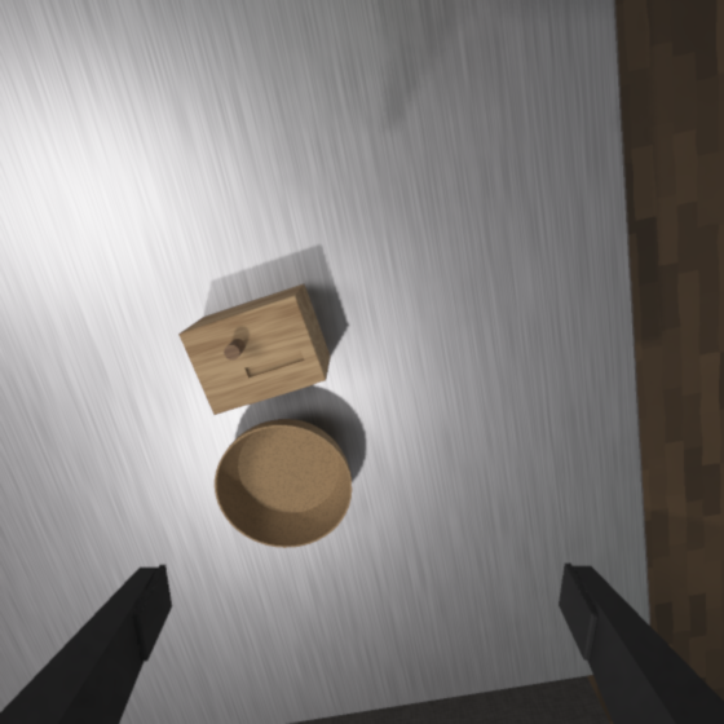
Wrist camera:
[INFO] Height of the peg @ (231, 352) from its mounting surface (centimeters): 1.3
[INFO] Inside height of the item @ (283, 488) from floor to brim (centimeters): 2.4
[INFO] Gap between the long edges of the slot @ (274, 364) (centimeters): 0.6
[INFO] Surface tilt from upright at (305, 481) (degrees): 90
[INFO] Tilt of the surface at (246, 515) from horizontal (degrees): 73
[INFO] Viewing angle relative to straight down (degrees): 17
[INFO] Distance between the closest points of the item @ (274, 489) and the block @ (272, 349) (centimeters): 1.8
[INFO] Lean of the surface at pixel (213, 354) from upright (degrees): 90
